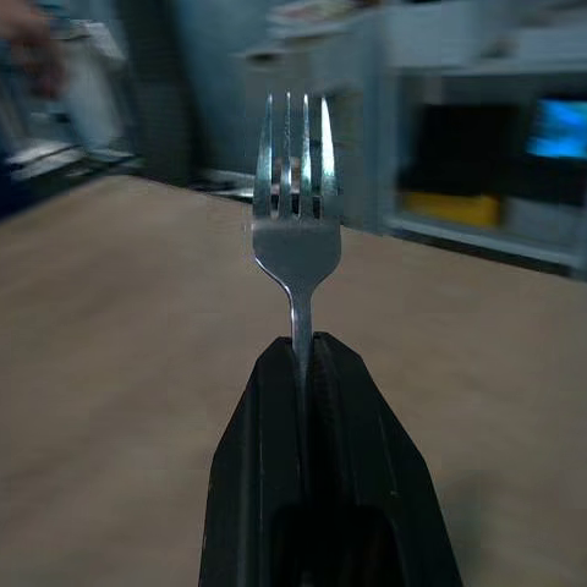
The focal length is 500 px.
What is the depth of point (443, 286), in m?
0.289
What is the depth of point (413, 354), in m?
0.245
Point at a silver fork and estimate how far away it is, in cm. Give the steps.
Pixel: (296, 245)
Endpoints: (256, 258), (339, 253)
Size in the image = √((339 − 256)² + (258 − 253)²) = 83 px
True size ≈ 2.0 cm
Distance = focal length × true size ÷ size in the image = 500 × 2.0 ÷ 83 = 12.0 cm
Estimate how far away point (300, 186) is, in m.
0.131
